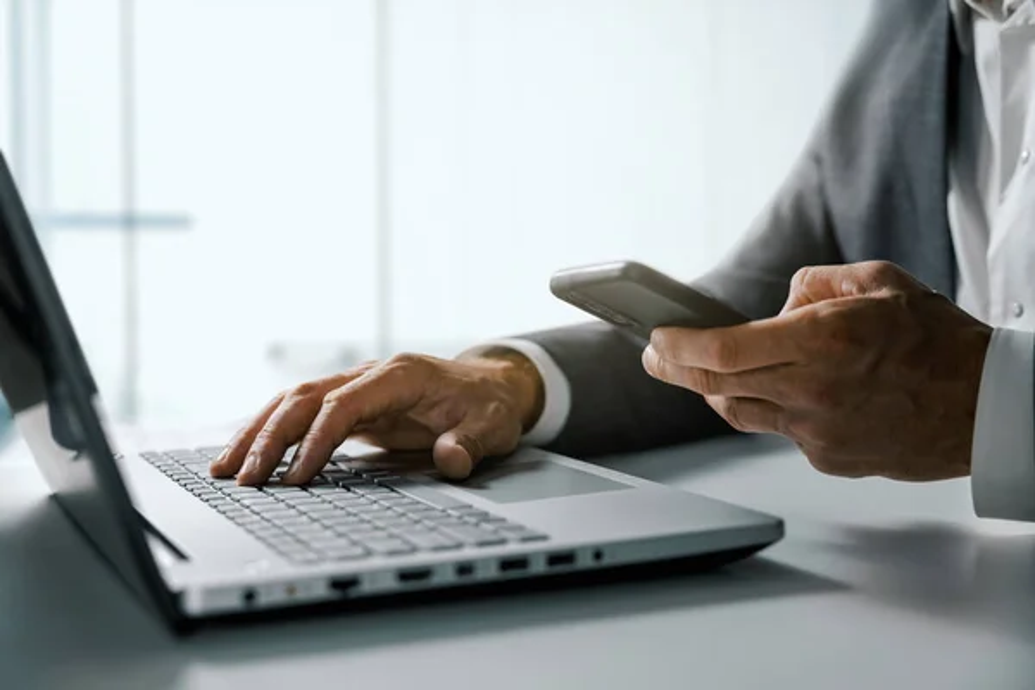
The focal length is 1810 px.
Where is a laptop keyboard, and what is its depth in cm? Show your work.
Pixel: (342, 511)
Edge pixels: (142, 456), (545, 539)
Size in pixels = √((545 − 142)² + (539 − 456)²) = 411 px
Real size ≈ 18.5 cm
Distance from the camera = focal length × real size ÷ size in pixels = 1810 × 18.5 ÷ 411 = 81.5 cm
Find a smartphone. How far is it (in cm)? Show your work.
Pixel: (640, 297)
Edge pixels: (551, 280), (747, 319)
Size in pixels = √((747 − 551)² + (319 − 280)²) = 200 px
Real size ≈ 9.3 cm
Distance from the camera = focal length × real size ÷ size in pixels = 1810 × 9.3 ÷ 200 = 84.2 cm
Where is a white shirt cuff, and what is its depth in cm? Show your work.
Pixel: (551, 388)
Edge pixels: (516, 338), (559, 433)
Size in pixels = √((559 − 516)² + (433 − 338)²) = 104 px
Real size ≈ 6.4 cm
Distance from the camera = focal length × real size ÷ size in pixels = 1810 × 6.4 ÷ 104 = 111.4 cm
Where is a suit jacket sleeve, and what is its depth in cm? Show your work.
Pixel: (618, 356)
Edge pixels: (556, 449), (821, 204)
Size in pixels = √((821 − 556)² + (449 − 204)²) = 361 px
Real size ≈ 23.5 cm
Distance from the camera = focal length × real size ÷ size in pixels = 1810 × 23.5 ÷ 361 = 117.8 cm
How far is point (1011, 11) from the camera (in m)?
1.23
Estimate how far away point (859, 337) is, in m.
0.87
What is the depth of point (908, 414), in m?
0.89
